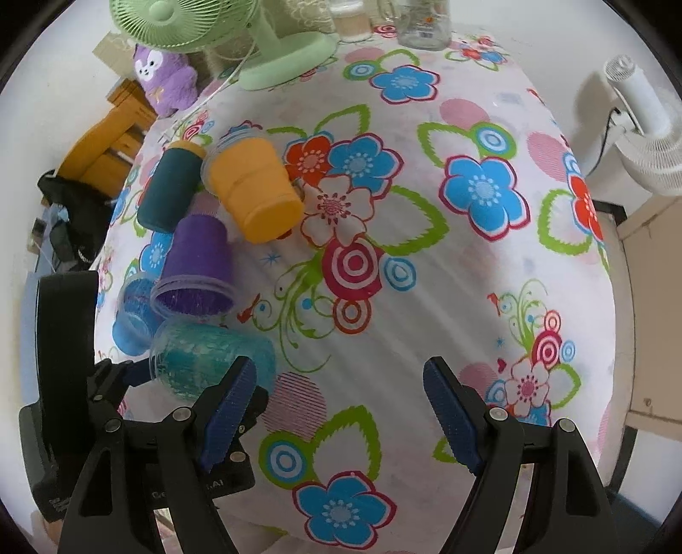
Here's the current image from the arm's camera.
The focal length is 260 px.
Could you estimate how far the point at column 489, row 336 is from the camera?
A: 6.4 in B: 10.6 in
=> A
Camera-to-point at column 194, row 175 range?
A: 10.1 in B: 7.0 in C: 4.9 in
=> A
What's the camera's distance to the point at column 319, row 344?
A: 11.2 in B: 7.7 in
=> B
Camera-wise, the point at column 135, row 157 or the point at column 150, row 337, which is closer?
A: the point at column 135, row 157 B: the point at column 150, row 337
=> B
